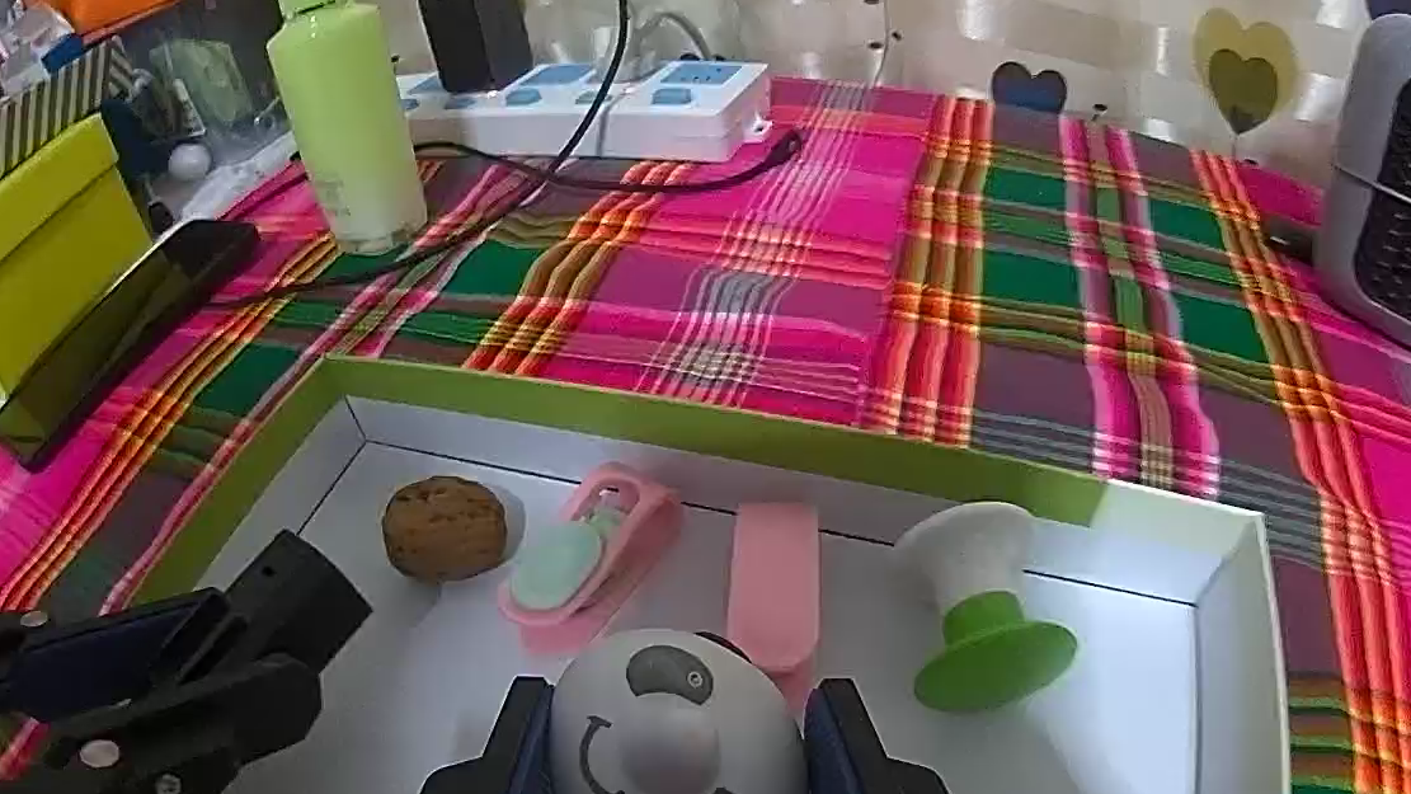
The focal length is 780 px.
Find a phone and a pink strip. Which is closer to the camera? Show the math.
Phone: pixel (128, 339), depth ≈ 28.2 cm
Pink strip: pixel (772, 574), depth ≈ 15.3 cm
Depths: 15.3 < 28.2
Answer: pink strip
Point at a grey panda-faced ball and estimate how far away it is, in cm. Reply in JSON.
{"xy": [675, 778], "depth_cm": 10.1}
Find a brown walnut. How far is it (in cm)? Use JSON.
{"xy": [442, 530], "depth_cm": 17.5}
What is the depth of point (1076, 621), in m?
0.161
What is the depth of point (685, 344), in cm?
24.1
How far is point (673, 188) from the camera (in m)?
0.308
